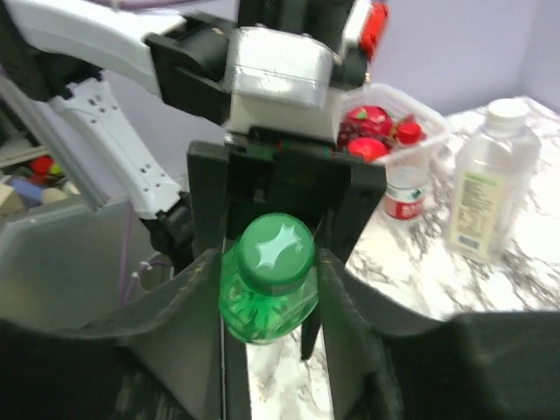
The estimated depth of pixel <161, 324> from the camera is 7.4 centimetres.
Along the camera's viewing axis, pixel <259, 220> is 13.9 centimetres out.
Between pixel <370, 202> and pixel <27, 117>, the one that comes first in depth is pixel <370, 202>.
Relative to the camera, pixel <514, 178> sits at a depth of 39.3 centimetres.
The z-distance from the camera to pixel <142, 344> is 6.4 centimetres.
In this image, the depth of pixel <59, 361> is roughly 4.6 centimetres.
